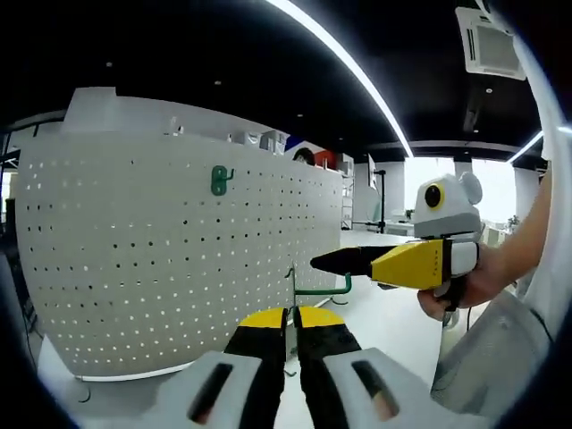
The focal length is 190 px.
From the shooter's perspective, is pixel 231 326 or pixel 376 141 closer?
pixel 231 326

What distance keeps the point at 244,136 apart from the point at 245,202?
2.55 metres

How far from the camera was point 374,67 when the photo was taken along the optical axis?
5.787 feet

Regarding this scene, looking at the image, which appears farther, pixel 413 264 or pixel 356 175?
pixel 356 175

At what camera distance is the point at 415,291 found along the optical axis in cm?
52.3

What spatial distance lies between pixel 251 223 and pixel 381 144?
16.966 feet

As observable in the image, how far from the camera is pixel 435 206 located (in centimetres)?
14.9

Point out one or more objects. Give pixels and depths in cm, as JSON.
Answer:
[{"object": "white pegboard mounting plate", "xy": [134, 260], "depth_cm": 17.7}, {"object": "small green hook", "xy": [219, 179], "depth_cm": 26.1}]

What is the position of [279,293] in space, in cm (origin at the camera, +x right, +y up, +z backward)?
(-1.9, -15.6, -37.3)

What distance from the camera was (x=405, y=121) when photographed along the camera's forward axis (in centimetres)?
308.6

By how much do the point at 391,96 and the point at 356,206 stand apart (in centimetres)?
326.2

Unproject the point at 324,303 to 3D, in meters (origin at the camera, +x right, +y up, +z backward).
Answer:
(0.108, -0.251, -0.514)

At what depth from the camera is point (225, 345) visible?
28.0cm

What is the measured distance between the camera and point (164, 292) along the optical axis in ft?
0.68

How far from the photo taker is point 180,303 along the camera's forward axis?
224 millimetres

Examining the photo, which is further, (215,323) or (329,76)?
(329,76)

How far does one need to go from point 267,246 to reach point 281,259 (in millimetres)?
48

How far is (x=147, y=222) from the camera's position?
191 millimetres
